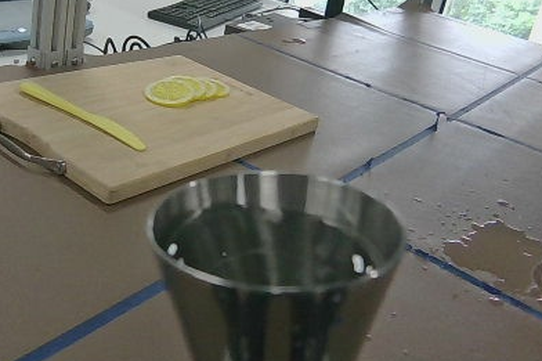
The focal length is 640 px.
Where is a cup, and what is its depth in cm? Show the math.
Position in the image: (250, 295)
Edges: (173, 302), (379, 302)
Size in pixels = 379 - 173 = 206 px
True size: about 6.2 cm
Depth = focal length * true size / size in pixels = 640 * 6.2 / 206 = 19.3 cm
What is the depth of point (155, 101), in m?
0.720
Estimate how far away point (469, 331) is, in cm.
47.0
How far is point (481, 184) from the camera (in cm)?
72.1
